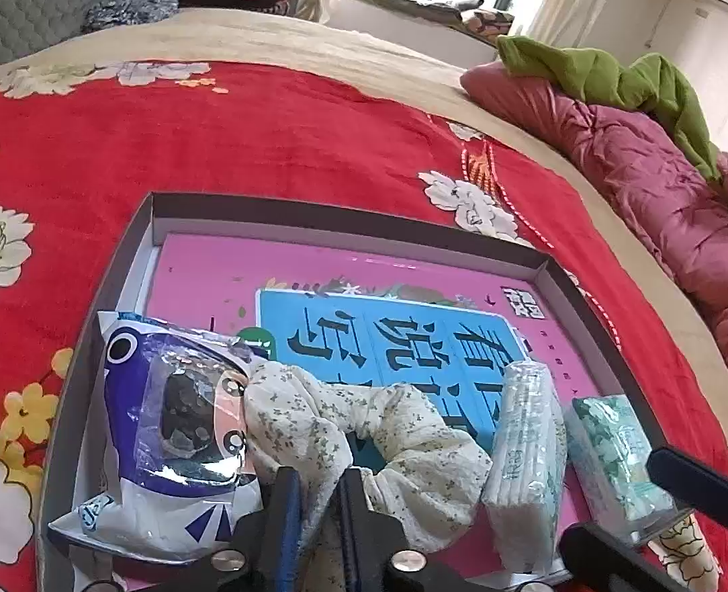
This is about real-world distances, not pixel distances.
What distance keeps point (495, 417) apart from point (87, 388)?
192 millimetres

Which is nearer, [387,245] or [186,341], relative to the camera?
[186,341]

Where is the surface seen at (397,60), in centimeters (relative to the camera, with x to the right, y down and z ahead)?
(11.4, -71.5, 110.8)

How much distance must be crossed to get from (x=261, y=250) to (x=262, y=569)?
202 millimetres

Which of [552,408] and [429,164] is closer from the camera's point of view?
[552,408]

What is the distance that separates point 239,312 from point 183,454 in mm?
111

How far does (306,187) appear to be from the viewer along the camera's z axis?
0.319 metres

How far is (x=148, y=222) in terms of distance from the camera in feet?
0.717

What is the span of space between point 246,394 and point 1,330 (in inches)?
5.29

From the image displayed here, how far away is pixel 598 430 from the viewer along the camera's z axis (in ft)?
0.603

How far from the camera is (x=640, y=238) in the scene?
2.233 ft

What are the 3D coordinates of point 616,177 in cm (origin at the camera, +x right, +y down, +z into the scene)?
(53.5, -27.5, 74.2)

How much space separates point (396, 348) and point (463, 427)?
0.055 metres

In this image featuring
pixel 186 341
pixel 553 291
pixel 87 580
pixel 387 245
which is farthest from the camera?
pixel 553 291

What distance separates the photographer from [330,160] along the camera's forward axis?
360 millimetres

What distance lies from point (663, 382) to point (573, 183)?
0.530 metres

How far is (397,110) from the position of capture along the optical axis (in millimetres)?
506

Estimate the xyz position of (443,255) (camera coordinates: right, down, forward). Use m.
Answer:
(0.057, -0.030, 0.296)

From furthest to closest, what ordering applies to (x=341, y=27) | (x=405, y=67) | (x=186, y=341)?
(x=341, y=27) → (x=405, y=67) → (x=186, y=341)

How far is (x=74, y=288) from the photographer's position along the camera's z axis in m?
0.176

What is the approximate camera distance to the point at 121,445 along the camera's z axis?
94 mm

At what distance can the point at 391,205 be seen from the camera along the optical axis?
337 mm

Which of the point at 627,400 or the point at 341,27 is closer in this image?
the point at 627,400
